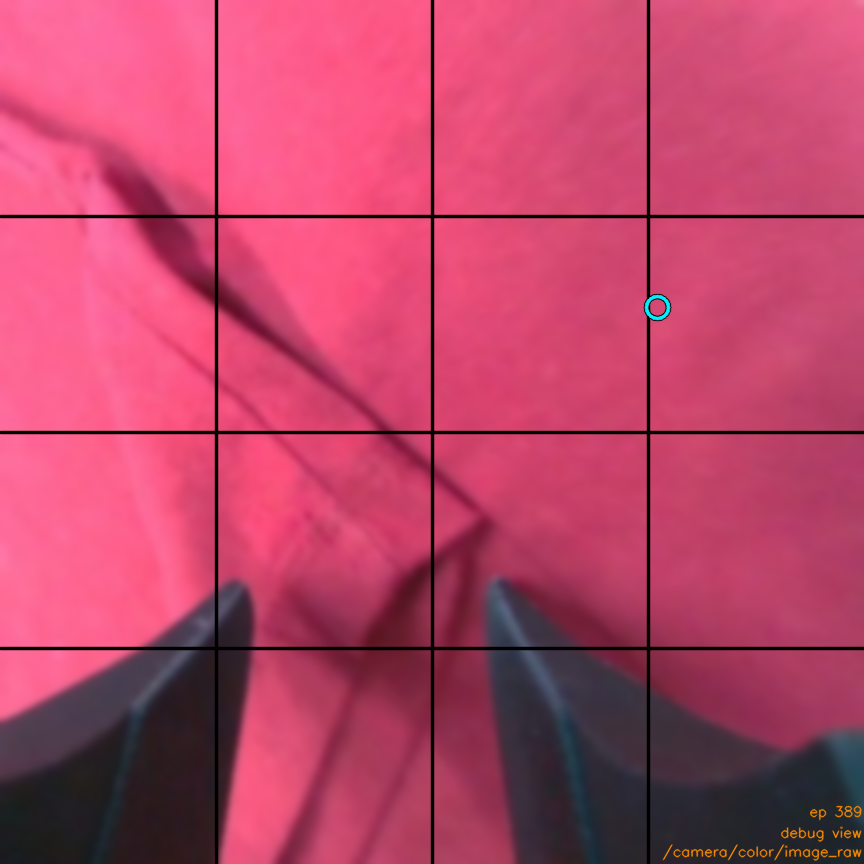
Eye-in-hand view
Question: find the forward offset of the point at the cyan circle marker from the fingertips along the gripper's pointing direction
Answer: 2.5 cm

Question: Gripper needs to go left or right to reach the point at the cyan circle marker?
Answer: right

